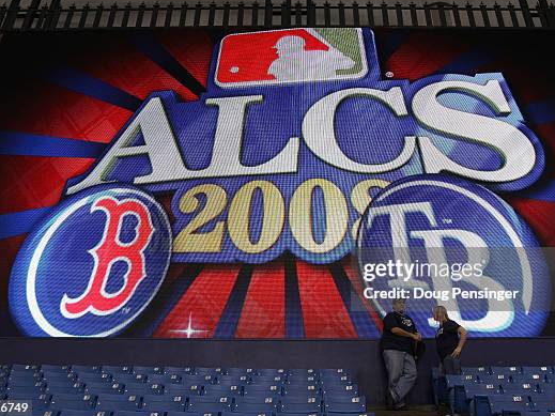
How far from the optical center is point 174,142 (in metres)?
7.45

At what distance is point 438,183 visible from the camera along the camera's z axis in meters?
6.85

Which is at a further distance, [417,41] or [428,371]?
[417,41]

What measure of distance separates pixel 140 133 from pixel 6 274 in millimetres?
2506

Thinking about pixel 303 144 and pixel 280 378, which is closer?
pixel 280 378

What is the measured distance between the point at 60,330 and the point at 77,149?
8.45 feet

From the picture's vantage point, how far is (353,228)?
6.60m

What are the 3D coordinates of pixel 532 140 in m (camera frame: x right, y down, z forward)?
(3.43, -0.91, 7.06)

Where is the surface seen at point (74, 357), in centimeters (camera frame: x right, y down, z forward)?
(-231, 170, 610)

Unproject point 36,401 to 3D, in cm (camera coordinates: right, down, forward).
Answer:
(-155, 125, 348)

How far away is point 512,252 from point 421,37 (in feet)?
12.3

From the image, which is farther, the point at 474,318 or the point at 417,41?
the point at 417,41

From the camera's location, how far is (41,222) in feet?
22.6

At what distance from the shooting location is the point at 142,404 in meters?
3.61

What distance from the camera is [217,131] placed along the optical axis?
296 inches

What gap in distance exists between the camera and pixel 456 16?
870 cm

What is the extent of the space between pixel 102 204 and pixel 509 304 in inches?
204

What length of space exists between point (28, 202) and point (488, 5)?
8536mm

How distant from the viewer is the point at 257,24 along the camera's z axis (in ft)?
29.6

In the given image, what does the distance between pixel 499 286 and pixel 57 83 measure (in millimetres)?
6759

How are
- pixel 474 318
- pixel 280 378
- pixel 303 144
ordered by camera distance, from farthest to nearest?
pixel 303 144, pixel 474 318, pixel 280 378

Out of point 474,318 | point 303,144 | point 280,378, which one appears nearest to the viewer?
point 280,378

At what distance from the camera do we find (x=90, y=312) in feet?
20.8
